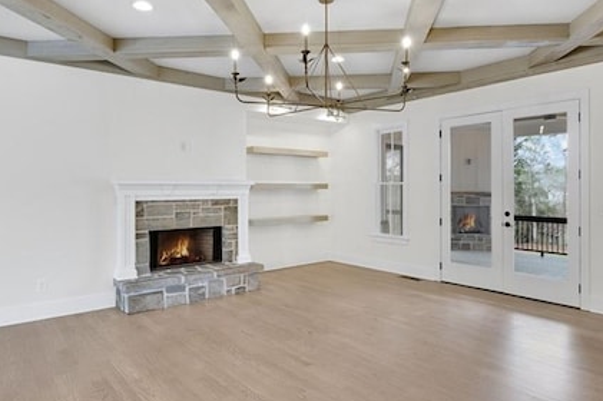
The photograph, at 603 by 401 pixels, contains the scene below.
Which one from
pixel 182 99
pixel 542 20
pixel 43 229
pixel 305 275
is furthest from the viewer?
pixel 305 275

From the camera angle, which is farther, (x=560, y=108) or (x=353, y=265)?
(x=353, y=265)

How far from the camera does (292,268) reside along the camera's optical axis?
7.08 m

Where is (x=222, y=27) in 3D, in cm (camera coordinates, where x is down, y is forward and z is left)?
(-166, 393, 75)

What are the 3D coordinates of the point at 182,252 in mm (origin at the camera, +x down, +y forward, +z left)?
(699, 5663, 1592)

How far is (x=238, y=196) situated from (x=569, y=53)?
4.43m

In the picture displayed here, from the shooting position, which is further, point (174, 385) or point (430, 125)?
point (430, 125)

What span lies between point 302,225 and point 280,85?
2870 mm

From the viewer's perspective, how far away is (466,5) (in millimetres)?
3322

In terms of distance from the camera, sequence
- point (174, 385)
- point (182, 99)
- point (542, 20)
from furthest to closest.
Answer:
point (182, 99), point (542, 20), point (174, 385)

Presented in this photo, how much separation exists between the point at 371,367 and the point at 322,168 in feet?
16.1

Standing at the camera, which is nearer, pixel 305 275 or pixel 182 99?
pixel 182 99

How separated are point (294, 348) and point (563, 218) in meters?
3.44

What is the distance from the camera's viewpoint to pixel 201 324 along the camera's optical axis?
14.0 feet

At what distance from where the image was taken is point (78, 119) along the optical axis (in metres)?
4.72

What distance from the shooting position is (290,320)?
4.35 meters

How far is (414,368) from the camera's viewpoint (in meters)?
3.14

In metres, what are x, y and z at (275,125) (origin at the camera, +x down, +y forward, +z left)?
(-1.29, 7.02, 0.43)

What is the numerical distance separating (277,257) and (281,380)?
406cm

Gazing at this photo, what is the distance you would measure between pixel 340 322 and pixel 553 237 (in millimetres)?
2761

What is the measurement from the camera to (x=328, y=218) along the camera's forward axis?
762 cm

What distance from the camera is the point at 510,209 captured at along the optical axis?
5.07 meters

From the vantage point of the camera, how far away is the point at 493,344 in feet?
11.7
